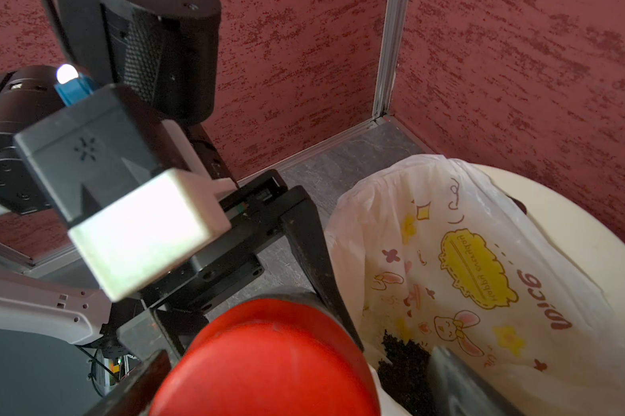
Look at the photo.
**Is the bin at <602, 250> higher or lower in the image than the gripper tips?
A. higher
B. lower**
A

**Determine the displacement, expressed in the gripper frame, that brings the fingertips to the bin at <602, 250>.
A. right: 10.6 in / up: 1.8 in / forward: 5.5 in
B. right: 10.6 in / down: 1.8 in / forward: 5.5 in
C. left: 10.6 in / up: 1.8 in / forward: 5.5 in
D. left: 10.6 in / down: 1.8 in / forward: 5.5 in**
B

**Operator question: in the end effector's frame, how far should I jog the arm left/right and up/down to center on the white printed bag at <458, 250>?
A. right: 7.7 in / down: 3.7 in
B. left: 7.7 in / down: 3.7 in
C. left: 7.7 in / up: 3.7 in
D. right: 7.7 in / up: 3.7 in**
A

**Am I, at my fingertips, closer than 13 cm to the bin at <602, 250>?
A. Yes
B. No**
B

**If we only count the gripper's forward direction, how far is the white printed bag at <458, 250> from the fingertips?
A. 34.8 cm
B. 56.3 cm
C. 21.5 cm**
C

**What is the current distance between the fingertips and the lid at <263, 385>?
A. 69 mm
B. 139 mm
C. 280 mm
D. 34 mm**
D

